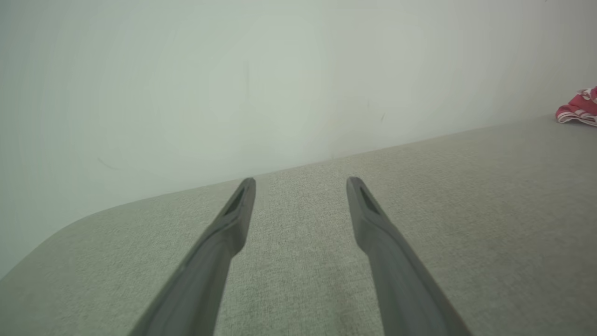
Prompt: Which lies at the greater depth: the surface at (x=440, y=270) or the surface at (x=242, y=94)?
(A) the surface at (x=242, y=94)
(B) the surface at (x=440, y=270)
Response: A

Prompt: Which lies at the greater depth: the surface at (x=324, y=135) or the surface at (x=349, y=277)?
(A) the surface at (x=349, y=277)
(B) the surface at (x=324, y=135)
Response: B

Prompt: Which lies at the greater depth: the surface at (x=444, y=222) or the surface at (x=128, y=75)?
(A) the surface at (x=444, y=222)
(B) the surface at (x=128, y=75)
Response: B

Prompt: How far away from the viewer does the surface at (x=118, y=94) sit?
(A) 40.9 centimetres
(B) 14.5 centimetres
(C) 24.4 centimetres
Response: A

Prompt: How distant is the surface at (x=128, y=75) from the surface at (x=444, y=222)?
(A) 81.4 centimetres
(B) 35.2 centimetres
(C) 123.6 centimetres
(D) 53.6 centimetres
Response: D

